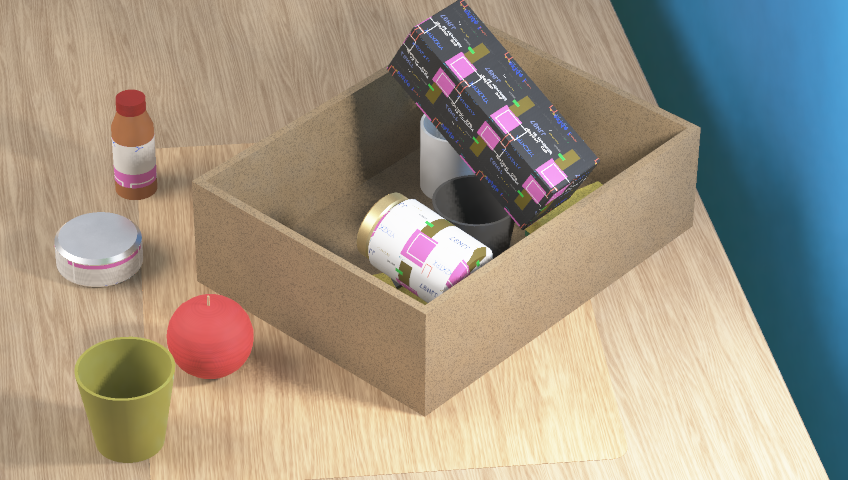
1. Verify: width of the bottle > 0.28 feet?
no
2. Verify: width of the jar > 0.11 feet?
yes
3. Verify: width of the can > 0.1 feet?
yes
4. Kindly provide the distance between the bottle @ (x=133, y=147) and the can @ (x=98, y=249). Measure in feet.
0.4 feet
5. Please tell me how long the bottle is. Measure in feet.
0.4 feet
